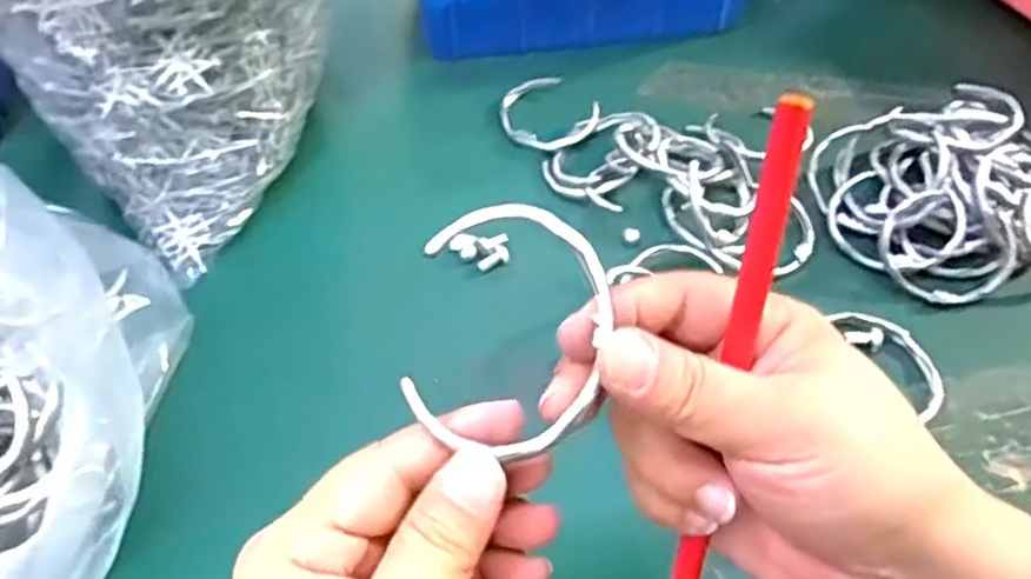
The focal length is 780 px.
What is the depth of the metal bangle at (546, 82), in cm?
50.2
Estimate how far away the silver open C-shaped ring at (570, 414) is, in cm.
20.9
